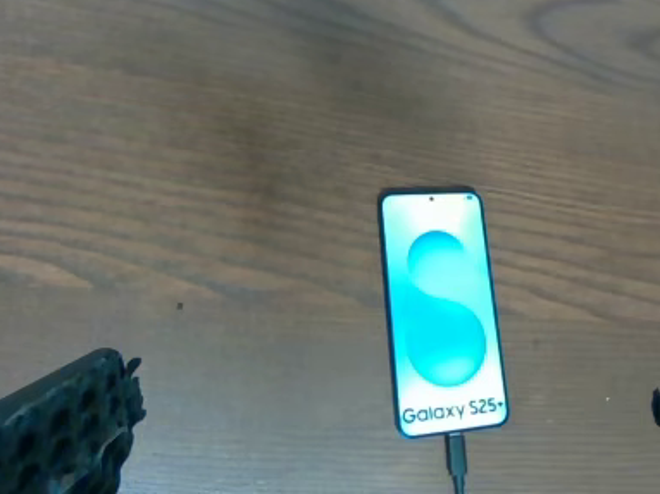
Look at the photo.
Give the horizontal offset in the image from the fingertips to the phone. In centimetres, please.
2.9 cm right
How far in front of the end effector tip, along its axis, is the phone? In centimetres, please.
Roughly 23.5 cm
